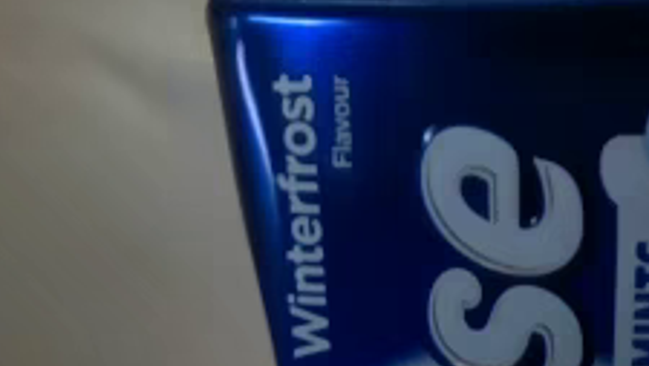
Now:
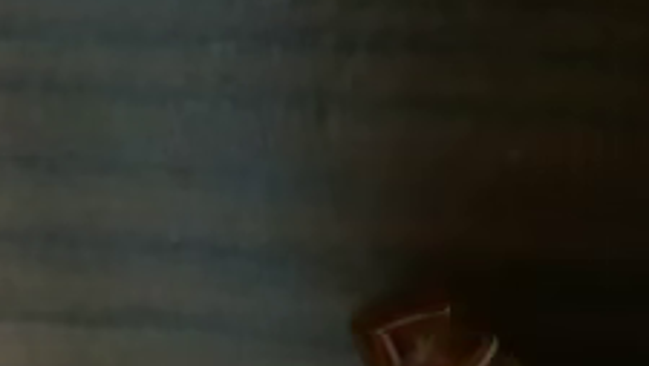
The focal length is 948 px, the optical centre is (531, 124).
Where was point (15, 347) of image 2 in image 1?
out of view
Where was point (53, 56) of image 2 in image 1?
out of view
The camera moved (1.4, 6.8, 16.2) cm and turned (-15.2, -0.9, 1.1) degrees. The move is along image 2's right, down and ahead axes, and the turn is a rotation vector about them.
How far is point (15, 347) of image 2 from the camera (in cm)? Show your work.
Same point in image 1: out of view, so can't triangulate
Estimated depth ≈ 9.1 cm
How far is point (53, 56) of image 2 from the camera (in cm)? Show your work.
Same point in image 1: out of view, so can't triangulate
Estimated depth ≈ 7.9 cm
